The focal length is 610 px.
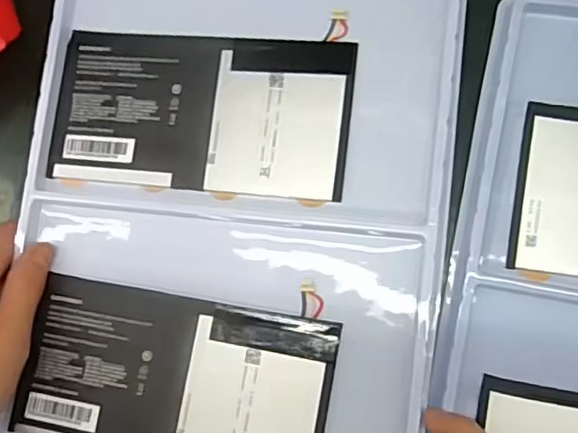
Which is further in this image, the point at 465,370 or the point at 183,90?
the point at 183,90

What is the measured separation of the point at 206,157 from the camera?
1.144ft

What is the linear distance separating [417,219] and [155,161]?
0.153 meters

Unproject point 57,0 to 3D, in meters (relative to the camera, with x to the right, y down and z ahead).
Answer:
(-0.139, -0.130, 0.376)

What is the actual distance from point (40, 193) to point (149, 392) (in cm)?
13.3

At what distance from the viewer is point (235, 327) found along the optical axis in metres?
0.330

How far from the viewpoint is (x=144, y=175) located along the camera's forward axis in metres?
0.357

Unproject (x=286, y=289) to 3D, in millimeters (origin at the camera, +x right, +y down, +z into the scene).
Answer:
(-1, 40, 331)

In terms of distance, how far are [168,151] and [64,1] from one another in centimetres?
11.5

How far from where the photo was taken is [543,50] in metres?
0.336

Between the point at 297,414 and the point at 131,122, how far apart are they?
19.2 centimetres

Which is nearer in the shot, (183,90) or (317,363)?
(317,363)

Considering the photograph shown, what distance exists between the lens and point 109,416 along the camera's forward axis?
1.092 feet

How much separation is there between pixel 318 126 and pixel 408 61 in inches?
2.38

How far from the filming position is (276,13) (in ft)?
1.174

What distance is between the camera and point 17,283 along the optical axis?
334 mm

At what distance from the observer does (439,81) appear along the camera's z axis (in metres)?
0.330

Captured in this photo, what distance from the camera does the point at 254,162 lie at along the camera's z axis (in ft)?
1.126

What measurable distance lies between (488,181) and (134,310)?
20.7cm

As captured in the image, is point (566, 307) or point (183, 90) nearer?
point (566, 307)

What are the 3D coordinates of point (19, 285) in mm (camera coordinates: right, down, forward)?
(-147, 38, 334)
